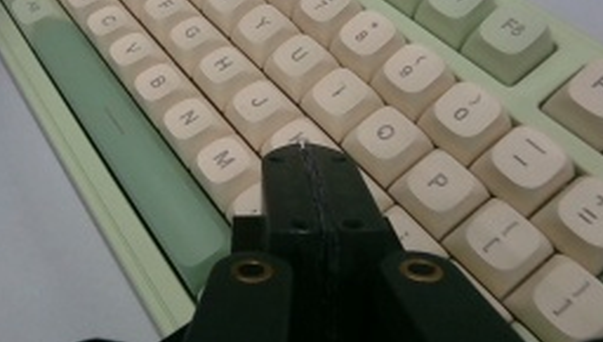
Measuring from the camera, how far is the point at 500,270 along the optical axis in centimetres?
11.9

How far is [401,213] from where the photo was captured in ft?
0.42

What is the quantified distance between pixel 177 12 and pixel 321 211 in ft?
0.39

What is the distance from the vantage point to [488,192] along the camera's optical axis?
0.13m

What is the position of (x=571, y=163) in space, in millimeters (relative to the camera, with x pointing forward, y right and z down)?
(128, 64, -2)

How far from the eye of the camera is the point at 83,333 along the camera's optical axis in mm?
149

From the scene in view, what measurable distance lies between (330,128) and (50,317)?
0.337 feet

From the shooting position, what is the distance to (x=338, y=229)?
7.4 centimetres

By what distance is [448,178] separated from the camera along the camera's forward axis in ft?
0.43

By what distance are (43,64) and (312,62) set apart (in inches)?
3.93

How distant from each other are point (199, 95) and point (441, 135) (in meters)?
0.07

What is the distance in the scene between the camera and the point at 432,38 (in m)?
0.15

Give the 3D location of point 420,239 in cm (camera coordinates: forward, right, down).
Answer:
(12.5, 2.8, 1.6)

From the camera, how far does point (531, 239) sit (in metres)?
0.12

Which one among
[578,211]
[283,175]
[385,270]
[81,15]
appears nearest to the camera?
[385,270]

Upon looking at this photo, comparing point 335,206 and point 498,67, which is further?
point 498,67

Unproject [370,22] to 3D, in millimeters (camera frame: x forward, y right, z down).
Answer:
(154, 21, -44)

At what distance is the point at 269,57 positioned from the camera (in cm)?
15.8

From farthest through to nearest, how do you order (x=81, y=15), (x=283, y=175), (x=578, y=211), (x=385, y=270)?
1. (x=81, y=15)
2. (x=578, y=211)
3. (x=283, y=175)
4. (x=385, y=270)

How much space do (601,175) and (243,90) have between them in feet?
0.31

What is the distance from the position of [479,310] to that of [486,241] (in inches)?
2.55

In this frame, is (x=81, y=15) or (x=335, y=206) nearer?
(x=335, y=206)

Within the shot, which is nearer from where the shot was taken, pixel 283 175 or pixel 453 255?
pixel 283 175
